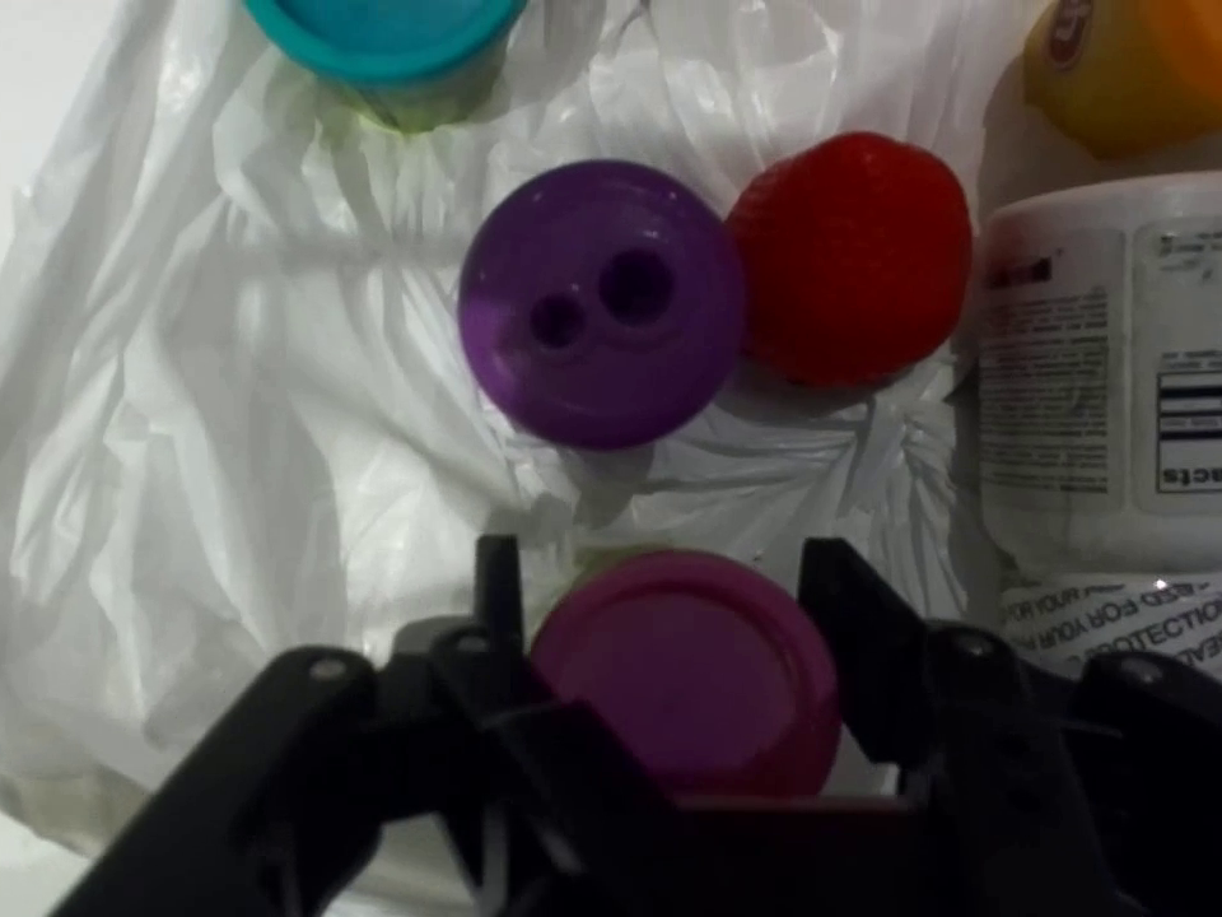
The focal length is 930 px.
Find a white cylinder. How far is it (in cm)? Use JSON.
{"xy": [1133, 369], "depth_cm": 15.3}
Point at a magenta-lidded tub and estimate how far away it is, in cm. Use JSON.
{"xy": [695, 669], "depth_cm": 14.3}
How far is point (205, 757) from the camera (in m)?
0.10
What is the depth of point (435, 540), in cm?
19.5
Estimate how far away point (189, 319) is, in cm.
16.6
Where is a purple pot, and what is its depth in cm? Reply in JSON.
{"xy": [598, 307], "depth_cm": 14.1}
